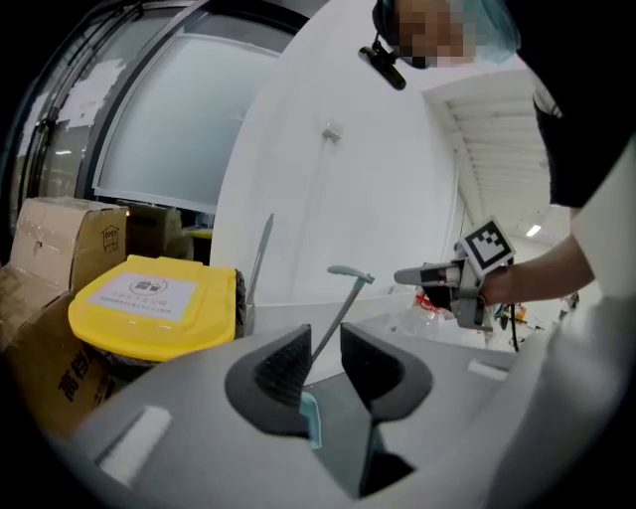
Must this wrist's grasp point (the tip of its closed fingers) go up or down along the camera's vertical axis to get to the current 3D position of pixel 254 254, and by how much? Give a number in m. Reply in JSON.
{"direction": "up", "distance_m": 0.047}

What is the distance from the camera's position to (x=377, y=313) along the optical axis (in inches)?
25.86

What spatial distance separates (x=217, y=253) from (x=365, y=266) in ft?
2.39

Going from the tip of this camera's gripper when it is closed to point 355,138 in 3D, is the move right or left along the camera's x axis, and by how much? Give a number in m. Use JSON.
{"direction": "right", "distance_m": 0.174}

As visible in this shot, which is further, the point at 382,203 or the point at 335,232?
the point at 382,203

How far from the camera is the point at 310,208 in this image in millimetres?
609

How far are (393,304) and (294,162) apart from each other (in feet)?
2.65

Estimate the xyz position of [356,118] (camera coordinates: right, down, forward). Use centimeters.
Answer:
(19.2, -68.2, 60.4)

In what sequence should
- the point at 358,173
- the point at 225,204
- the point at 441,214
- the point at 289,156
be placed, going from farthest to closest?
the point at 441,214, the point at 358,173, the point at 289,156, the point at 225,204

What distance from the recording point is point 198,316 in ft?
0.68

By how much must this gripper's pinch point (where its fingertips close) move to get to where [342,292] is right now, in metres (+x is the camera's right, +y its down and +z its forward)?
(0.122, 0.167, 0.687)

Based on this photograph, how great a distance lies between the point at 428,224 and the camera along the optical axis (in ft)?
3.77

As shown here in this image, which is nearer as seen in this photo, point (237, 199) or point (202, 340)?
point (202, 340)

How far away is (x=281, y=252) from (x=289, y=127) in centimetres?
50.0

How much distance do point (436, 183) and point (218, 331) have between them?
5.730 ft

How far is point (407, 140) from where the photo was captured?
0.82 metres

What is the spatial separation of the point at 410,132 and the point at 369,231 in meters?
0.86

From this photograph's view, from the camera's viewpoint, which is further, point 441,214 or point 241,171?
point 441,214

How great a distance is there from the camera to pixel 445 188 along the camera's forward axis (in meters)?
1.24

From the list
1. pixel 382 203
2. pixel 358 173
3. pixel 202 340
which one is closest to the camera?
pixel 202 340

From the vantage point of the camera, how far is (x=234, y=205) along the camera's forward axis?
18.18 inches

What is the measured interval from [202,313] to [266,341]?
9.10 inches

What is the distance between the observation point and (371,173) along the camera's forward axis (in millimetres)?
722

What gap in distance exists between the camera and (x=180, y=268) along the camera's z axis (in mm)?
327

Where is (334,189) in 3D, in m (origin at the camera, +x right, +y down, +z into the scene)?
(0.071, -0.283, 0.642)

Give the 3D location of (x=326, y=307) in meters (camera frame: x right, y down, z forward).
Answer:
(0.027, 0.188, 0.490)

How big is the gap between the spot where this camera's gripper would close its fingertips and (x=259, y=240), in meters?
0.49
